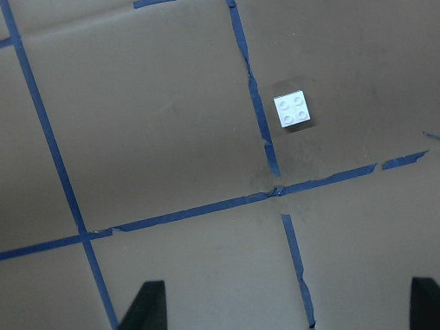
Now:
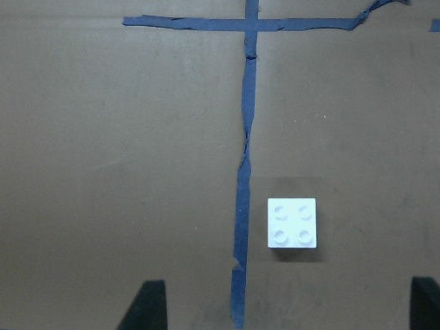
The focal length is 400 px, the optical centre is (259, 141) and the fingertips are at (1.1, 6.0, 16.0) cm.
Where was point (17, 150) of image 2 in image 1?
[101, 116]
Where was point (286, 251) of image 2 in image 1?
[293, 126]
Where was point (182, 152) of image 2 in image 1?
[209, 85]
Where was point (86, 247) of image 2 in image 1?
[171, 160]
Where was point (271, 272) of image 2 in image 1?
[287, 140]
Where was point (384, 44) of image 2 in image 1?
out of view
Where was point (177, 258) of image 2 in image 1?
[229, 150]
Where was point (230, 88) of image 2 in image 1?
[226, 33]
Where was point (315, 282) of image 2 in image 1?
[315, 138]
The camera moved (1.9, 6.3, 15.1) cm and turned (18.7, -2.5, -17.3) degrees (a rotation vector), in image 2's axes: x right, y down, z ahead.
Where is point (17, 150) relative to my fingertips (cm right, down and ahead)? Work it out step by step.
Match in image 1: (101, 116)
Lens distortion: small
Without the rotation = (101, 116) rotated by (-18.7, 2.5, 17.3) degrees = (113, 202)
Parallax in x = 113 - 17 = 96 px
Pixels from centre = 113 - 259 = -146 px
Depth = (focal length × move right - pixels from centre × move ahead) / parallax = (400 × 1.9 - (-146) × 15.1) / 96 = (760 - (-2204.6)) / 96 = 2964.6 / 96 = 30.9 cm
Right of the camera = (x - centre x) × depth / focal length = (17 - 259) × 30.9 / 400 = -18.7 cm
Down from the camera = (y - centre y) × depth / focal length = (150 - 141) × 30.9 / 400 = 0.7 cm
Offset = (right, down, depth) - fingertips = (-18.7, 0.7, 30.9) - (1.1, 6.0, 16.0) = (-19.8, -5.3, 14.9) cm
If I closed now, would that point be between the fingertips? no
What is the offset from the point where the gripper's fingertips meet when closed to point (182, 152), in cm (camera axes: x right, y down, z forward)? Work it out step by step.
Match in image 1: (209, 85)
Lens distortion: small
Without the rotation = (209, 85) rotated by (-18.7, 2.5, 17.3) degrees = (226, 205)
Parallax in y = 205 - 152 = 53 px
Pixels from centre = 205 - 141 = 64 px
Depth = (focal length × move down - pixels from centre × move ahead) / parallax = (400 × 6.3 - 64 × 15.1) / 53 = (2520 - 966.4) / 53 = 1553.6 / 53 = 29.3 cm
Right of the camera = (x - centre x) × depth / focal length = (182 - 259) × 29.3 / 400 = -5.6 cm
Down from the camera = (y - centre y) × depth / focal length = (152 - 141) × 29.3 / 400 = 0.8 cm
Offset = (right, down, depth) - fingertips = (-5.6, 0.8, 29.3) - (1.1, 6.0, 16.0) = (-6.7, -5.2, 13.3) cm
If I closed now, would that point be between the fingertips? no
